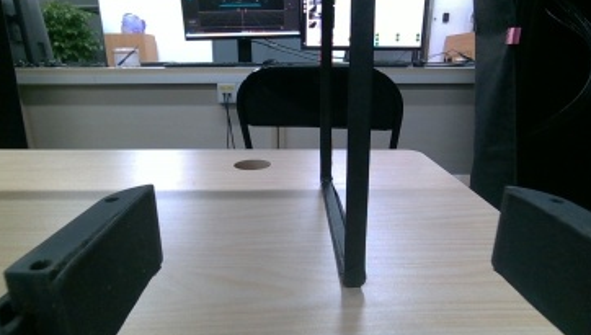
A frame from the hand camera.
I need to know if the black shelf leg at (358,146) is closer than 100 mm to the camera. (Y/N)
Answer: N
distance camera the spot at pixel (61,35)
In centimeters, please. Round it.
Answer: about 390 cm
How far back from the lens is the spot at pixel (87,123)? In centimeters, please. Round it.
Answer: about 156 cm
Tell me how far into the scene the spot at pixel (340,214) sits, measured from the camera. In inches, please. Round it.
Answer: about 12 in
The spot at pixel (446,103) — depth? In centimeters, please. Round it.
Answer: about 156 cm
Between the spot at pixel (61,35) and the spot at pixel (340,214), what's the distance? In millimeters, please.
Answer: about 4691 mm
